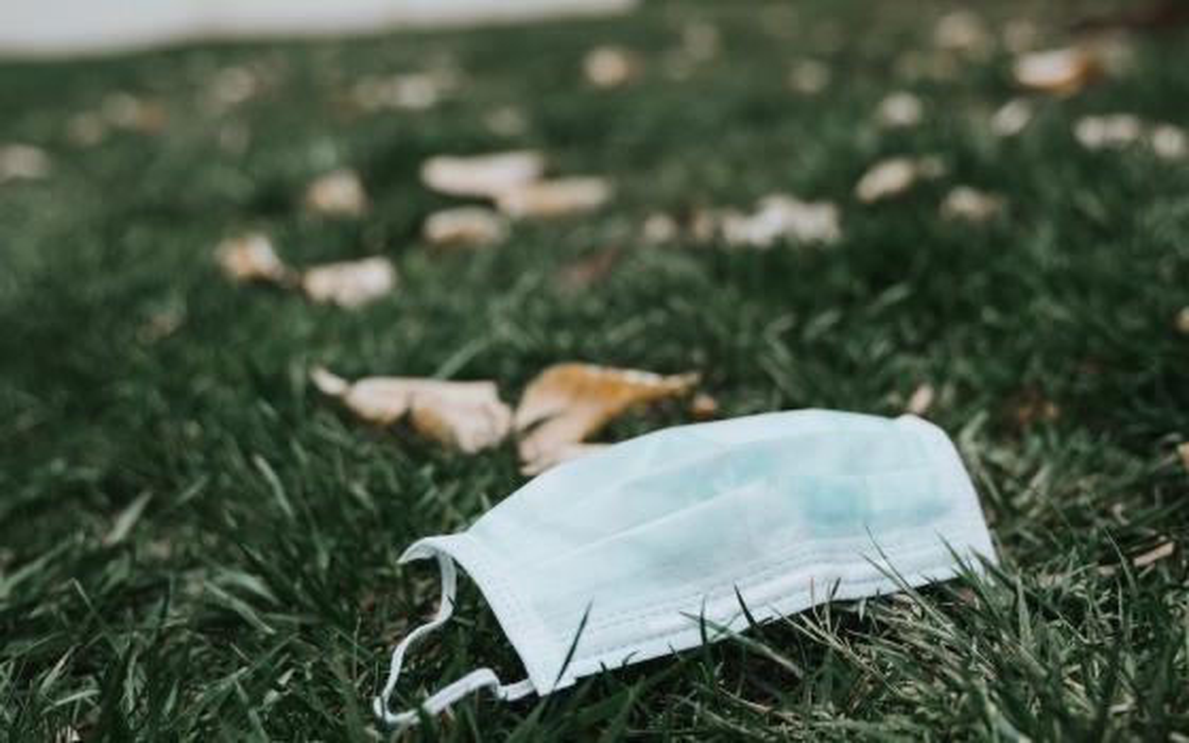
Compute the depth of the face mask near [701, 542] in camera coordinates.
566 mm
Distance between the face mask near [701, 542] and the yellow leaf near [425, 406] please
176 mm
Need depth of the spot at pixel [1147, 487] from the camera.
643 mm
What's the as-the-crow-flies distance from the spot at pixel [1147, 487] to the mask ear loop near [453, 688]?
289 mm
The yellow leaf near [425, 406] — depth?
699 mm
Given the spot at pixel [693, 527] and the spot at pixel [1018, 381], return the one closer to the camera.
the spot at pixel [693, 527]
